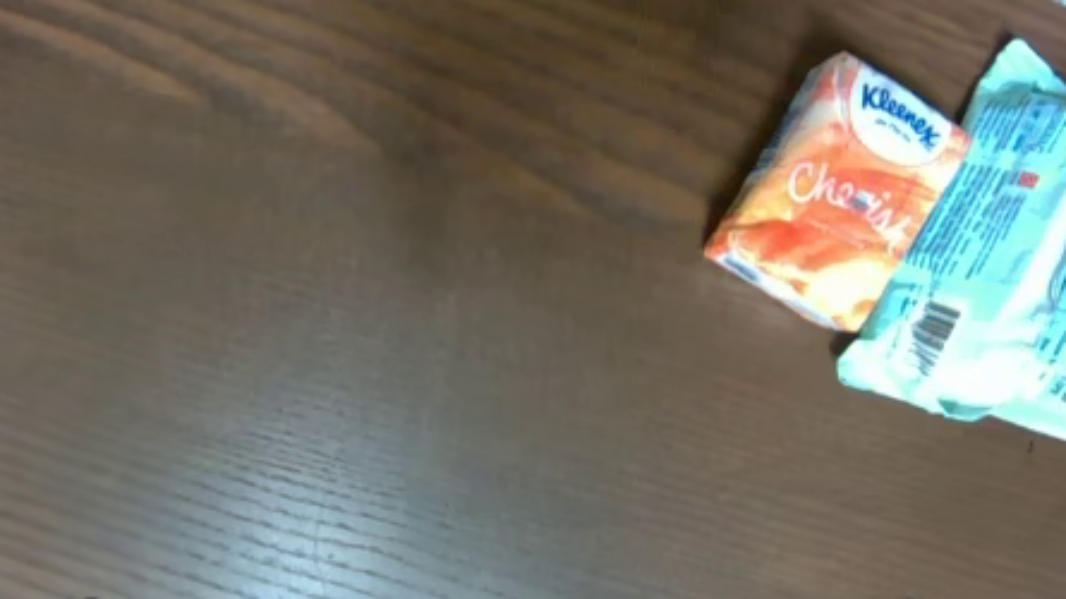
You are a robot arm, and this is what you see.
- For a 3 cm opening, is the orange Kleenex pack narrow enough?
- no
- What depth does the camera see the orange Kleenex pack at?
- Roughly 24.0 cm from the viewpoint.
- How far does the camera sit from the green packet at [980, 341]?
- Approximately 24.8 cm.
